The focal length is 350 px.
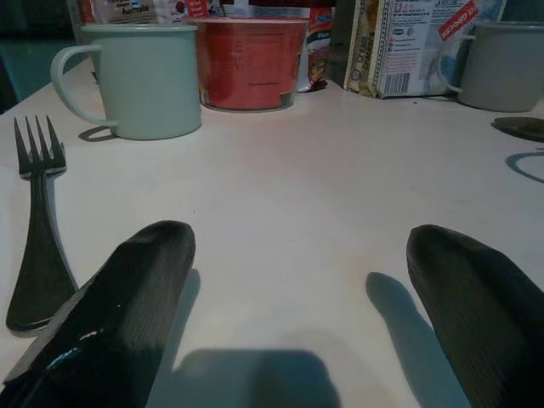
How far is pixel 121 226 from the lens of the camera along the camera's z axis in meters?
0.171

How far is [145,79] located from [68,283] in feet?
0.588

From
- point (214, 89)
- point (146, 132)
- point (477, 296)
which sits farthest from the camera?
point (214, 89)

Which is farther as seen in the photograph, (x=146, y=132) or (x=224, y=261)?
(x=146, y=132)

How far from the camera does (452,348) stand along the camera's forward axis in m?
0.081

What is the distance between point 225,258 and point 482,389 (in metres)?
0.103

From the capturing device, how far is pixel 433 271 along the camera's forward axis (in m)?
0.090

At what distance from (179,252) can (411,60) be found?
39.8 centimetres

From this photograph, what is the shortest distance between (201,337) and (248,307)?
20mm

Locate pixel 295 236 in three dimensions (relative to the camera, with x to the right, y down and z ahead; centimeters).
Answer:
(1.0, 1.5, 16.6)

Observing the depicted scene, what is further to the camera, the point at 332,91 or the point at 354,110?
the point at 332,91

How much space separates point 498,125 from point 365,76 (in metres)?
0.161

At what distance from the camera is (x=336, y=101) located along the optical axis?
0.411 m

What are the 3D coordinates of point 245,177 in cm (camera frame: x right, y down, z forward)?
(-1.9, -1.8, 22.3)

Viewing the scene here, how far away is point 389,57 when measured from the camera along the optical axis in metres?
0.392

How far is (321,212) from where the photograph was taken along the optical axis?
0.184 meters

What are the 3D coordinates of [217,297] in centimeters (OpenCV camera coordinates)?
(-2.2, 3.4, 13.1)

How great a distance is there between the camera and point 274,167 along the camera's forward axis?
0.779 feet

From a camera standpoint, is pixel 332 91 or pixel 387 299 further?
pixel 332 91

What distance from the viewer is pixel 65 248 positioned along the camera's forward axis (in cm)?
15.5

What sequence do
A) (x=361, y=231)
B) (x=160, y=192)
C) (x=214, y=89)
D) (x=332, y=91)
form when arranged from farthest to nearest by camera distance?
(x=332, y=91)
(x=214, y=89)
(x=160, y=192)
(x=361, y=231)

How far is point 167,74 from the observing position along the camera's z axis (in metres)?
0.265

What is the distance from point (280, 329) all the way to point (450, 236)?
0.202 feet
